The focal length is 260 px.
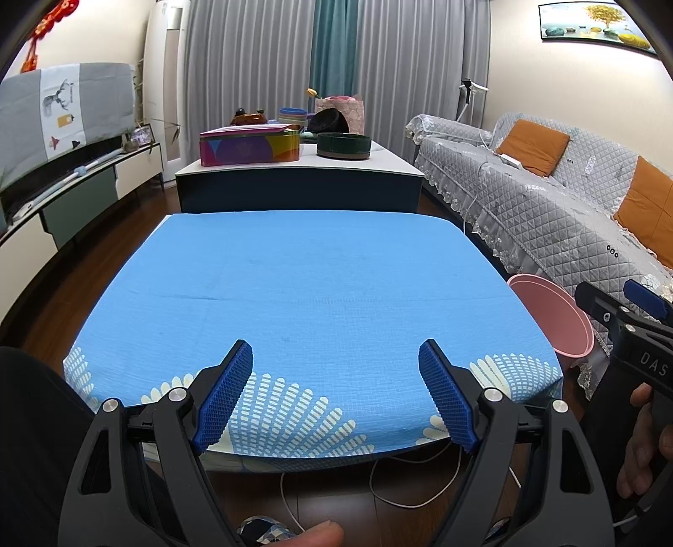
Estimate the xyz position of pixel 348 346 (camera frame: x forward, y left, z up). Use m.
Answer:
(0.280, -0.013, -0.080)

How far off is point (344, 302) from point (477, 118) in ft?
8.757

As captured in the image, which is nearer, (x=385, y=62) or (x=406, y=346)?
(x=406, y=346)

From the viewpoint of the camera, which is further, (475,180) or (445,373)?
(475,180)

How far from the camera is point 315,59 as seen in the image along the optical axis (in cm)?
165.2

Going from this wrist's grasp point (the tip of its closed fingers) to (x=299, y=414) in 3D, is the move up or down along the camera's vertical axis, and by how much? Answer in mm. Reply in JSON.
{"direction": "down", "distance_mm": 92}

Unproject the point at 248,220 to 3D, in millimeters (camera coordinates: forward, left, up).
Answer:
(518, 186, 114)

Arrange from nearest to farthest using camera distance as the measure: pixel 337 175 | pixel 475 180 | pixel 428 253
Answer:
pixel 428 253
pixel 337 175
pixel 475 180

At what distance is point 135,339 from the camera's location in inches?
9.64

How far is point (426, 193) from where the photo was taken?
5.806 ft

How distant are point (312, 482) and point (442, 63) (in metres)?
2.932

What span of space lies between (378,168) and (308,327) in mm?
424

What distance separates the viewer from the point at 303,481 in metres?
0.373

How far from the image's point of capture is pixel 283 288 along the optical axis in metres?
0.353

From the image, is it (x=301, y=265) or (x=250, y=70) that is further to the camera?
(x=250, y=70)

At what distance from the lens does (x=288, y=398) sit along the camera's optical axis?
0.220 meters

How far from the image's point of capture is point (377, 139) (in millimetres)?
2169

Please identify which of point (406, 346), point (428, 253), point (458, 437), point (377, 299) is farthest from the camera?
point (428, 253)

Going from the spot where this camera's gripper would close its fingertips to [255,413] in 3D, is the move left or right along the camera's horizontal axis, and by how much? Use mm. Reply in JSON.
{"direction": "left", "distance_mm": 75}

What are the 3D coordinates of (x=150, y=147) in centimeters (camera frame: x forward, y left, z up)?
(128.4, 128.7, 87.9)

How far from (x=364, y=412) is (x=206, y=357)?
0.574 feet

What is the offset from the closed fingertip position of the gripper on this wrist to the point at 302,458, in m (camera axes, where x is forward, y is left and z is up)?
(0.062, 0.032, -0.134)

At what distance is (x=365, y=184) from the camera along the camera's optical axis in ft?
1.830

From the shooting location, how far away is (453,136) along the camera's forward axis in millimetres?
1661

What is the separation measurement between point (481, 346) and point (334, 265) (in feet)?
0.809

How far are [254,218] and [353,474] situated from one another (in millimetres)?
566

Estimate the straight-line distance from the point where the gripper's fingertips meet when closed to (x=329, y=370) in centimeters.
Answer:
13.7
